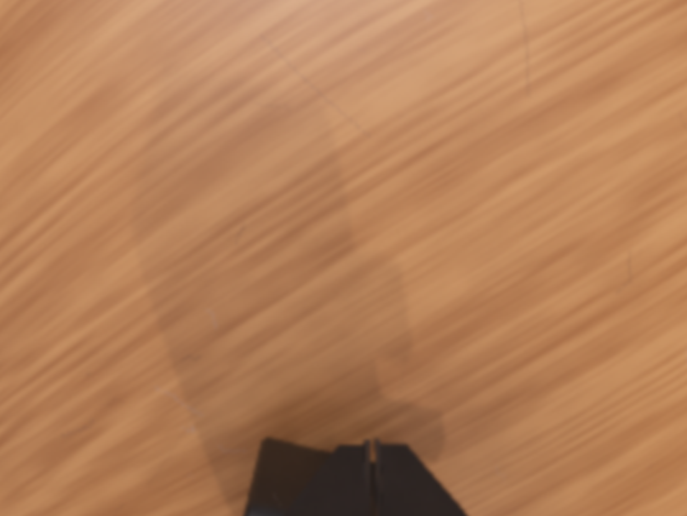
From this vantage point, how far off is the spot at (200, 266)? 14.7 cm
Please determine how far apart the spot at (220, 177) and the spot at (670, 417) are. 13.8 cm
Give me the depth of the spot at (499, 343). 15.1 cm
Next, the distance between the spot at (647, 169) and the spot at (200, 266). 11.1 cm
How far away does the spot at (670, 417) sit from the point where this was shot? 15.6 cm
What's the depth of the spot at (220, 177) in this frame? 14.1 cm
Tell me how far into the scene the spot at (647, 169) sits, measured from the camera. 13.8 cm
